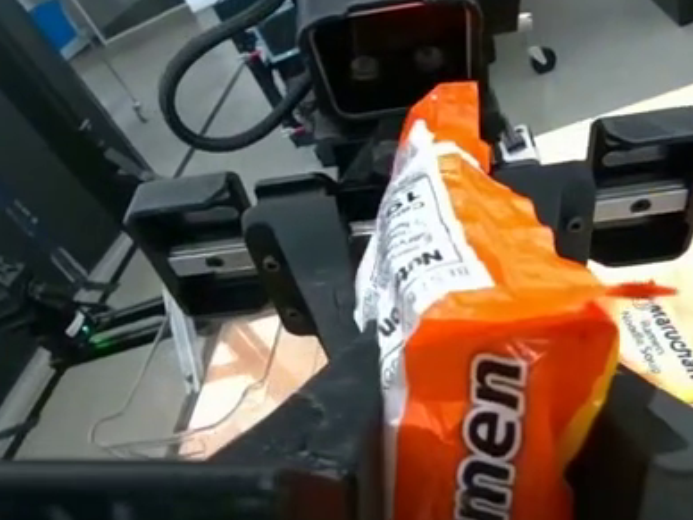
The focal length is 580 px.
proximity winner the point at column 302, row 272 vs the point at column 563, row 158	point at column 302, row 272
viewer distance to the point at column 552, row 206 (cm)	16.2
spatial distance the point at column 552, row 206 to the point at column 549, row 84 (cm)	263.1
